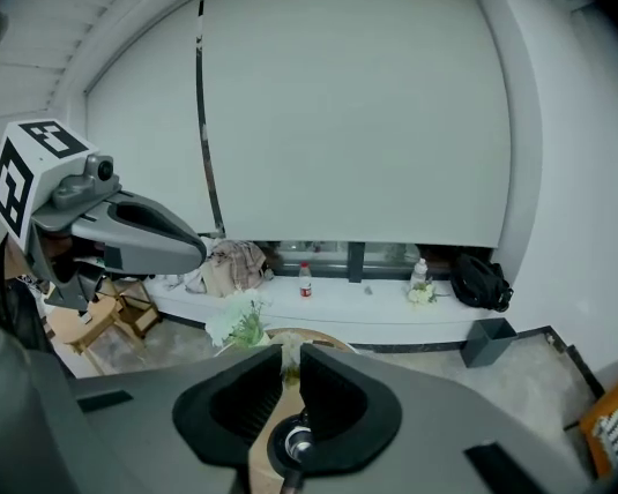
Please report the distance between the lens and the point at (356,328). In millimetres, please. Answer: It's roughly 934 millimetres from the lens.
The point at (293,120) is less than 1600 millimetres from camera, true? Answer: Yes
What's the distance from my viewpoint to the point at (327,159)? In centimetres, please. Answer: That's 81.5 centimetres.
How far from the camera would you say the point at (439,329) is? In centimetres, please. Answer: I'd estimate 86.4 centimetres.
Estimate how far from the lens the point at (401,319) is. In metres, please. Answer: Close to 0.862 metres.
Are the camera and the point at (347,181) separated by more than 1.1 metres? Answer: No
